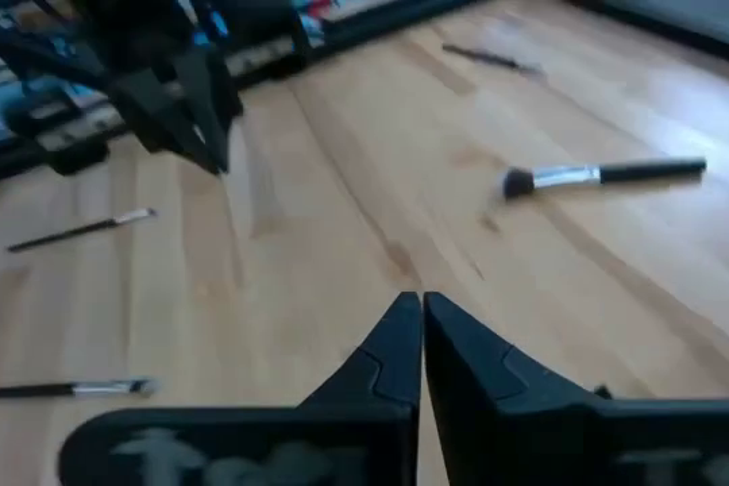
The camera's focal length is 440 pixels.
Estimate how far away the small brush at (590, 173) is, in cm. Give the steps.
Physical span: about 14.0 cm
Endpoints: (501, 185), (705, 159)
Apparent span = sqrt((705 - 501)^2 + (185 - 159)^2) = 206 px
Depth = focal length * physical span / apparent span = 440 * 14.0 / 206 = 29.9 cm
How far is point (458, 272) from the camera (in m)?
0.285
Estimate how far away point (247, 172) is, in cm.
41.4
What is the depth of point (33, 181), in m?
0.485
